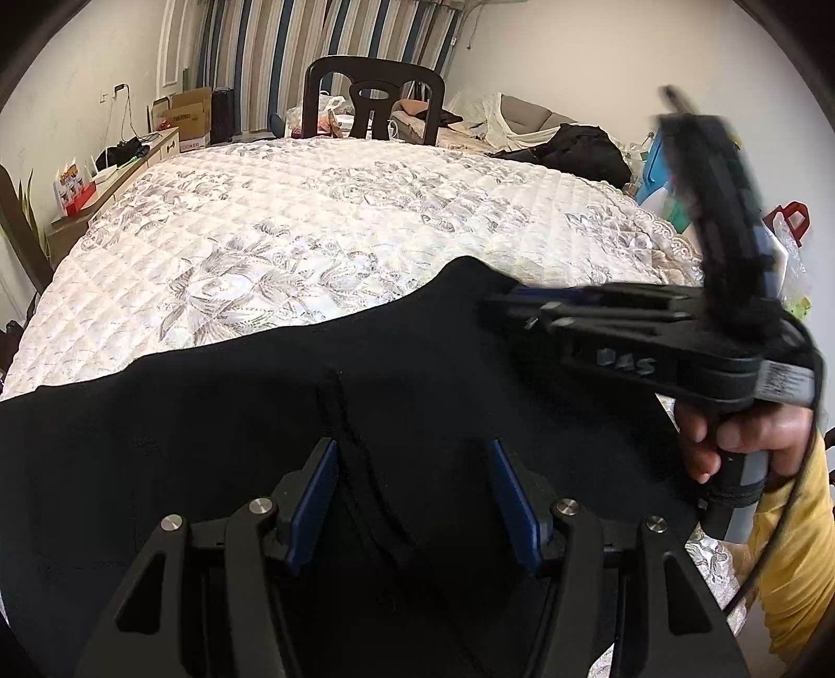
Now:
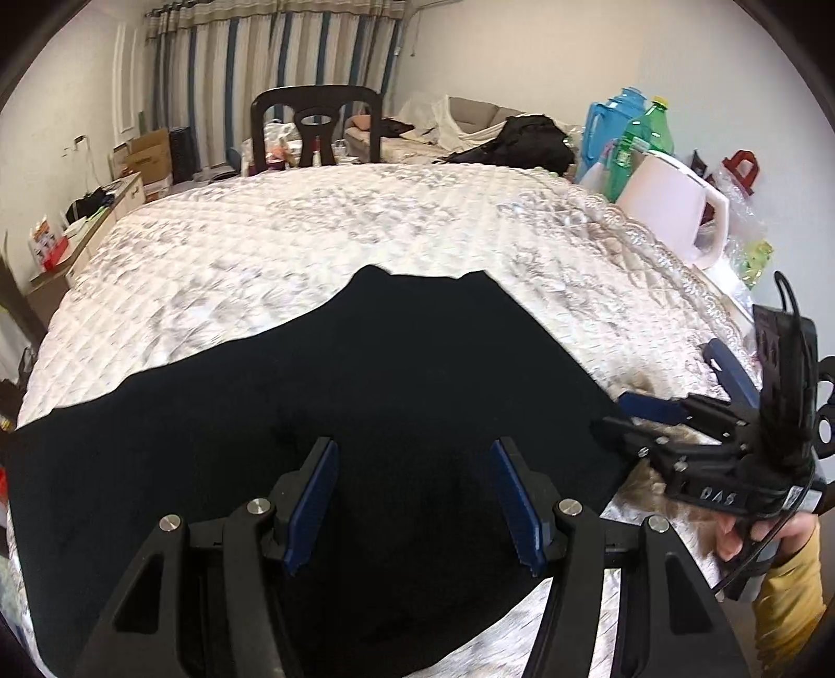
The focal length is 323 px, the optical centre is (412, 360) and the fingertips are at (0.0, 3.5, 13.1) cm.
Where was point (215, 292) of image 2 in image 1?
[259, 260]
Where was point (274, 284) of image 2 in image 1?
[336, 261]
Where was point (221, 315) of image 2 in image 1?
[267, 289]
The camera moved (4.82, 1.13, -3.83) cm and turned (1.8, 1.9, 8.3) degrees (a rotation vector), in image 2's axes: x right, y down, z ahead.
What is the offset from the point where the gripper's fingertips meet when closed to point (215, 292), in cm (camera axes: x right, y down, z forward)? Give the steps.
Same point in image 1: (259, 260)
Lens distortion: too large to triangulate
Depth by eye ≈ 24.1 cm
Right of the camera ≈ -17.2 cm
Down from the camera ≈ -5.9 cm
From the fingertips = (right, down, depth) − fingertips = (-17.2, -5.9, 24.1) − (0.0, 3.5, 13.1) = (-17.2, -9.4, 11.0) cm
Between the fingers? no
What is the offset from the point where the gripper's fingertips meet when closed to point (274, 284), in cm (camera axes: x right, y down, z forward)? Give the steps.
Same point in image 1: (336, 261)
Lens distortion: too large to triangulate
Depth by eye ≈ 25.7 cm
Right of the camera ≈ -11.9 cm
Down from the camera ≈ -6.6 cm
From the fingertips = (right, down, depth) − fingertips = (-11.9, -6.6, 25.7) − (0.0, 3.5, 13.1) = (-11.9, -10.1, 12.6) cm
Between the fingers? no
